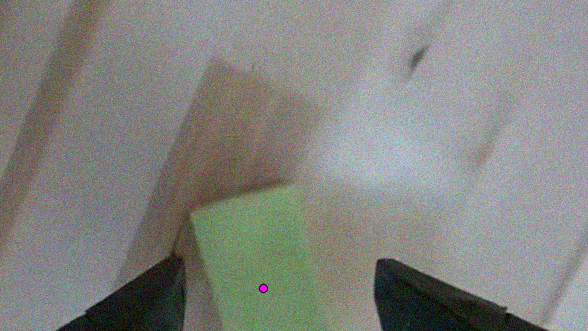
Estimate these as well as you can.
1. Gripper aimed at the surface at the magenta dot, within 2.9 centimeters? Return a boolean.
true
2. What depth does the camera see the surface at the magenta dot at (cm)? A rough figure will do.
13
